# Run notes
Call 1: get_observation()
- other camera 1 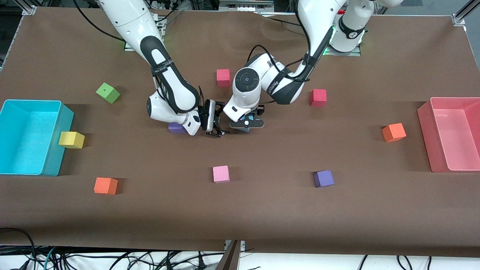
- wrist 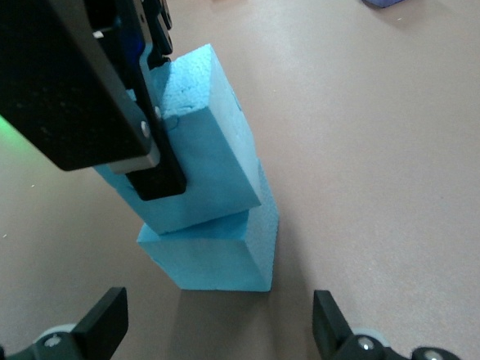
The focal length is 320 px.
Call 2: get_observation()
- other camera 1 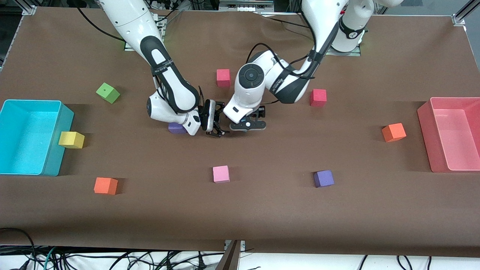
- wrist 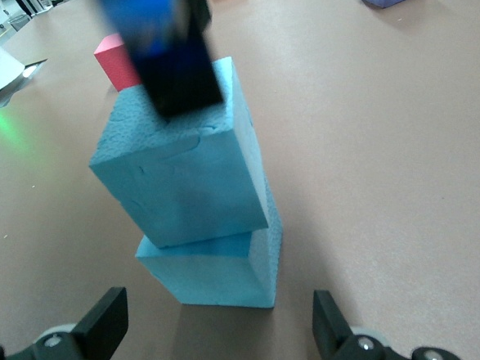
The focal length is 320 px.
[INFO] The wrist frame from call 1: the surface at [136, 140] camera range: 0.099 meters
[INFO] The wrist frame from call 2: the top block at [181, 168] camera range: 0.116 meters
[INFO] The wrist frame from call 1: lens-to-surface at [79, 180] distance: 0.332 meters
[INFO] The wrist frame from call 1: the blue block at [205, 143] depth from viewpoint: 0.127 meters
